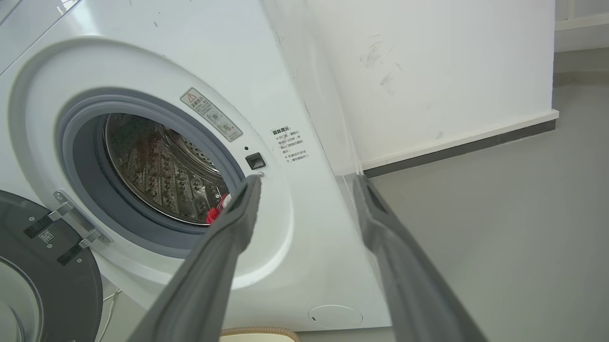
Does the spot at pixel (x=276, y=52) lie beyond 33cm of the camera? Yes or no?
No
What's the camera depth reading for the spot at pixel (x=540, y=53)?
67.5cm
Where along the depth axis is the spot at pixel (x=381, y=71), counting from the camera?
76.7cm
Tell me the depth offset from the spot at pixel (x=305, y=71) to the spot at pixel (x=94, y=194).
11.7cm
